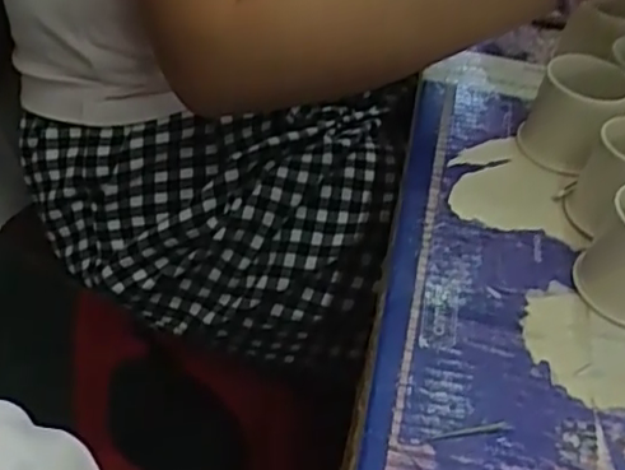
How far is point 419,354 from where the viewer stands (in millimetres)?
340

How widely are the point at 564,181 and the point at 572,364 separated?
134 millimetres

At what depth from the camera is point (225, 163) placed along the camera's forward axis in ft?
1.767

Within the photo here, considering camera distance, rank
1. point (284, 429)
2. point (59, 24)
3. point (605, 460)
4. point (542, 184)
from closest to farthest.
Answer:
point (605, 460), point (542, 184), point (59, 24), point (284, 429)

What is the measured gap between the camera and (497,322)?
1.171ft

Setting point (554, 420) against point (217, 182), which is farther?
point (217, 182)

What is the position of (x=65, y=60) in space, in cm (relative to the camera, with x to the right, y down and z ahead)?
(-17.8, -12.6, 54.9)

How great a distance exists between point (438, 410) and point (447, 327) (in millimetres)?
48

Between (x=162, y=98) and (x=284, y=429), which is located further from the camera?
(x=284, y=429)

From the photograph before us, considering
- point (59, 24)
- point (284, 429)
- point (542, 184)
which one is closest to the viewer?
point (542, 184)

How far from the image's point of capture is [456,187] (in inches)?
16.87

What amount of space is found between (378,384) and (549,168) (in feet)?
0.659

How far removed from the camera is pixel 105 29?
0.512m

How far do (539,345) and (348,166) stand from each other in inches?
10.07

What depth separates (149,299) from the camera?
0.559m

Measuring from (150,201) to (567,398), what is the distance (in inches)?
13.49

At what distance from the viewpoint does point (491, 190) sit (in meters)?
0.427

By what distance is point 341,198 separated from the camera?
55.6cm

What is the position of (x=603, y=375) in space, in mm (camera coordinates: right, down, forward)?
(131, 63, 338)

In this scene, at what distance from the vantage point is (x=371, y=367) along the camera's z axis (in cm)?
33.4

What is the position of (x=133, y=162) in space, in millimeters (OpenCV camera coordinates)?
(-129, -52, 546)

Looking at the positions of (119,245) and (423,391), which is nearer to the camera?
(423,391)

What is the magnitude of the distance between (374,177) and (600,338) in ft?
0.813
